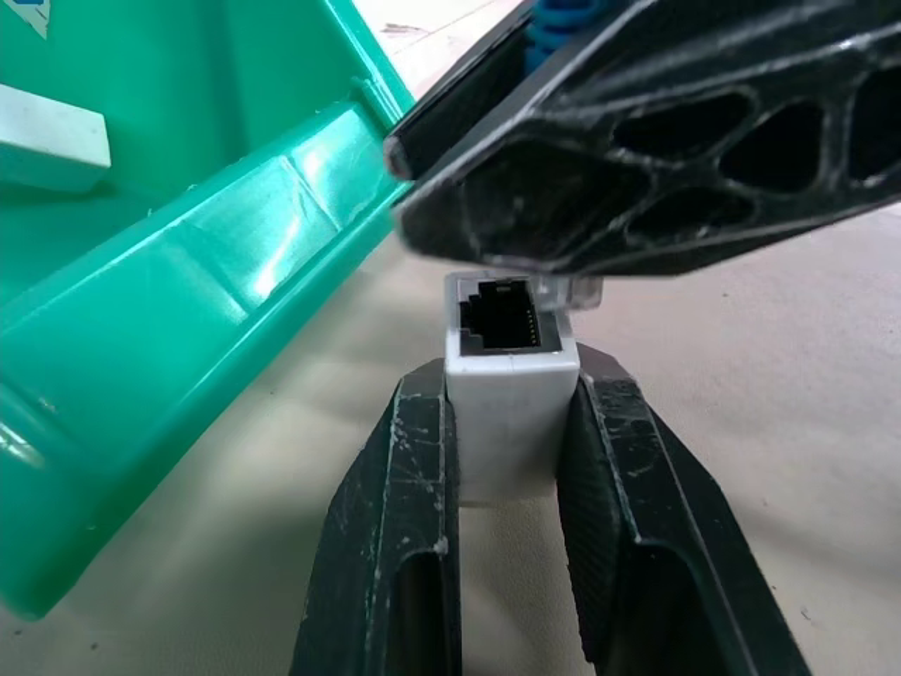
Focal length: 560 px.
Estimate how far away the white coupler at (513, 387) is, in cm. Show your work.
Actual size ≈ 1.7 cm
Edge pixels: (448, 387), (575, 387)
Size in pixels = 575 − 448 = 127 px
Distance = focal length × actual size ÷ size in pixels = 560 × 1.7 ÷ 127 = 7.5 cm
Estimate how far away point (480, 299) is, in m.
0.088
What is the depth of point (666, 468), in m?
0.064
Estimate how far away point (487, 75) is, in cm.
7.5
